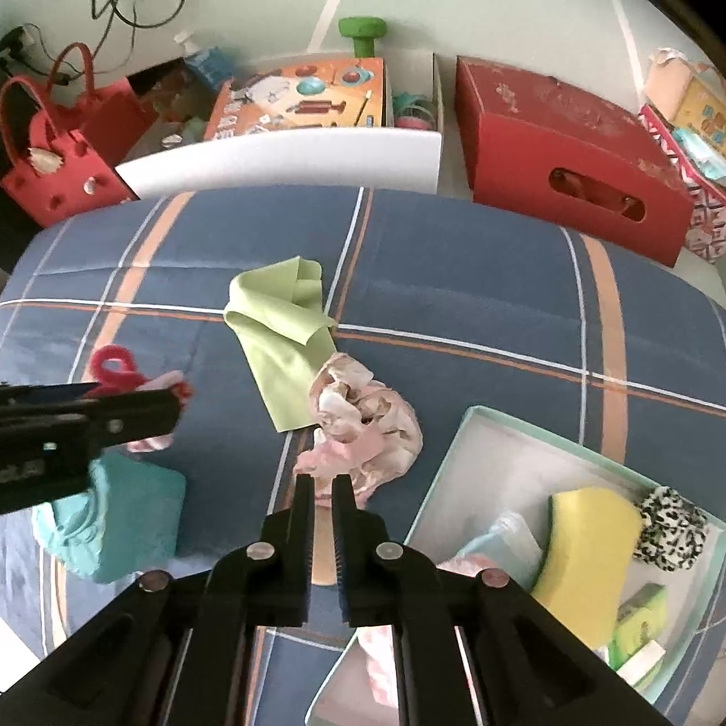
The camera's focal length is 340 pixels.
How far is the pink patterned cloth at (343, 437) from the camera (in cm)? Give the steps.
Real size ~ 6.0 cm
Opposite edges: (312, 413), (394, 478)
Size in pixels = sqrt((394 - 312)**2 + (478 - 413)**2) = 105 px
Depth = focal length * real size / size in pixels = 340 * 6.0 / 105 = 19.4 cm
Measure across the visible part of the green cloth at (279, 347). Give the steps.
Real size ~ 6.2 cm
Opposite edges: (246, 357), (329, 333)
Size in pixels = sqrt((329 - 246)**2 + (357 - 333)**2) = 86 px
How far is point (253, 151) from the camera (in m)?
0.29
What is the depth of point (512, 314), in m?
0.22
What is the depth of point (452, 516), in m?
0.19
